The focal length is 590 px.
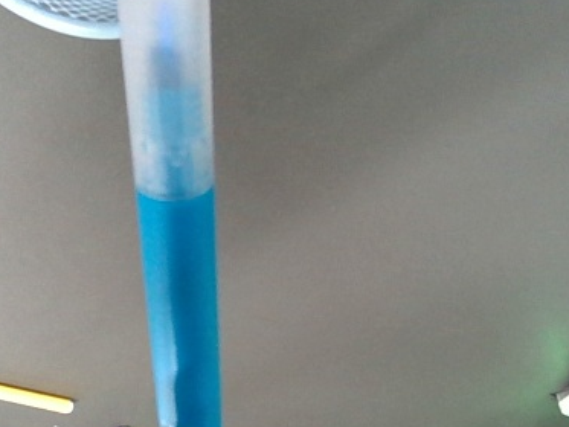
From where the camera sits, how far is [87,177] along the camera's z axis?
0.379 metres

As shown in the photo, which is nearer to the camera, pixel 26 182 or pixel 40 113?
pixel 40 113

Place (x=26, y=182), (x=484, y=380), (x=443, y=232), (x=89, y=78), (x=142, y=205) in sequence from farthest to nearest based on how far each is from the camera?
1. (x=484, y=380)
2. (x=443, y=232)
3. (x=26, y=182)
4. (x=89, y=78)
5. (x=142, y=205)

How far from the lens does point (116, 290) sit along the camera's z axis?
1.572 feet

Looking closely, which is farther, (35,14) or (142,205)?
(35,14)

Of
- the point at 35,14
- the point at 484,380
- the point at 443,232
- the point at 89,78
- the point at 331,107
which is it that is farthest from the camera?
the point at 484,380

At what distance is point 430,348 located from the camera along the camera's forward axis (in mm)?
566

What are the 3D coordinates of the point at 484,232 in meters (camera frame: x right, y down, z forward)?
(0.140, 0.015, 0.436)

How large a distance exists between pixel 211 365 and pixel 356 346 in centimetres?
44.5

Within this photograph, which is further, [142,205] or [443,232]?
[443,232]

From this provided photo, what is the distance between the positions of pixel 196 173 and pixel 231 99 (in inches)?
8.95

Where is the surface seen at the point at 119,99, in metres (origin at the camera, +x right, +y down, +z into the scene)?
(-0.094, -0.064, 0.335)

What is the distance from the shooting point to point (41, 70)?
318mm

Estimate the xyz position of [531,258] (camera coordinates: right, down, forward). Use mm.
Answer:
(183, 35, 462)

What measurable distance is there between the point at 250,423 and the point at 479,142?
47.5 cm

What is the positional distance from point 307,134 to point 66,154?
0.150 metres

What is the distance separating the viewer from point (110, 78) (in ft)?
1.062

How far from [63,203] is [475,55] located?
10.63 inches

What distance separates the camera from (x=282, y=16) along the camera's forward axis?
0.994 ft

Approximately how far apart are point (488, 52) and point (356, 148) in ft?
0.289

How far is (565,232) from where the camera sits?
1.440ft

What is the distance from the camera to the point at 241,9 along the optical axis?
0.983 ft

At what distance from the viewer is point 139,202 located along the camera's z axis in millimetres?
120
